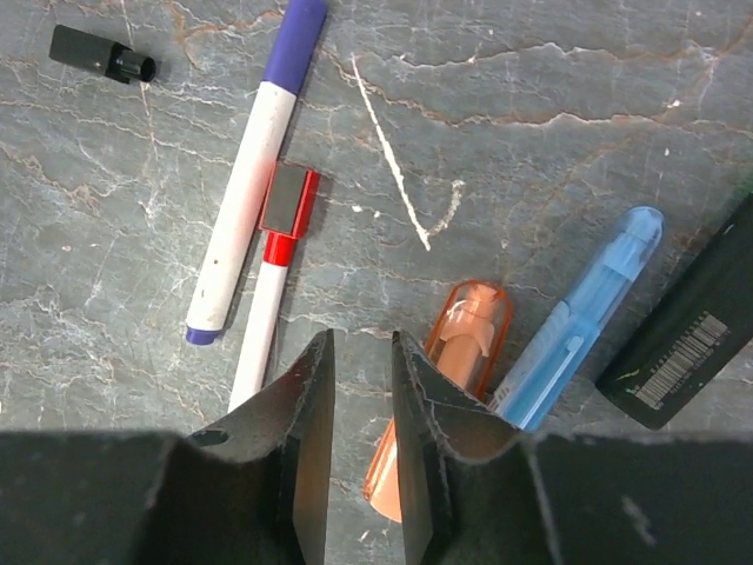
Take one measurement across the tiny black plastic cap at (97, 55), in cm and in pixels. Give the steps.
Real size: about 3.6 cm
Endpoints: (52, 40), (155, 74)
Size in the image = sqrt((155 - 52)^2 + (74 - 40)^2) = 108 px
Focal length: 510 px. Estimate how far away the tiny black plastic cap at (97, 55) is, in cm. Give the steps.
Depth = focal length * real size / size in the image = 510 * 3.6 / 108 = 17.0 cm
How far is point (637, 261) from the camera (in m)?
0.145
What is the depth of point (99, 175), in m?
0.188
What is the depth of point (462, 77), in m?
0.163
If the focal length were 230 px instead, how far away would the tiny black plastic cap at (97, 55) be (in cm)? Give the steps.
Depth = focal length * real size / size in the image = 230 * 3.6 / 108 = 7.7 cm
